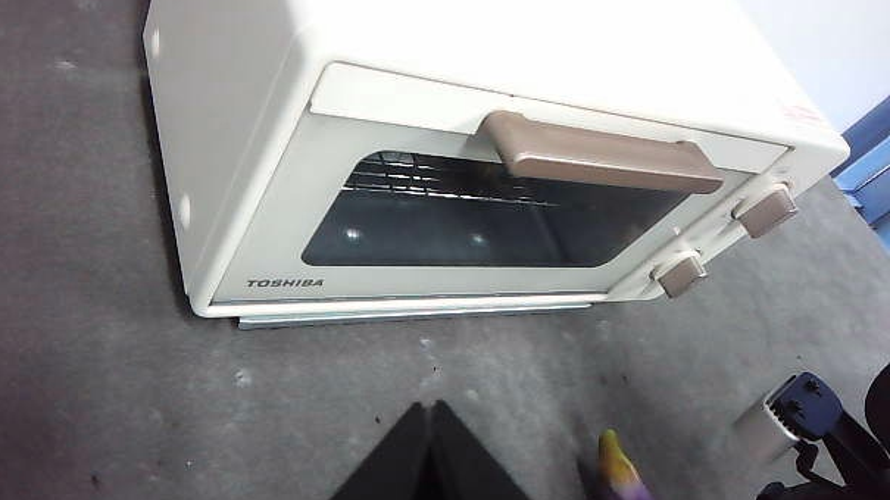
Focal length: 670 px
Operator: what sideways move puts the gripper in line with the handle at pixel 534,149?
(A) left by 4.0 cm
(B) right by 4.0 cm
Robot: B
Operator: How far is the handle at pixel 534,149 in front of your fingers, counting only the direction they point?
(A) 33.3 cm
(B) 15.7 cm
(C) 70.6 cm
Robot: B
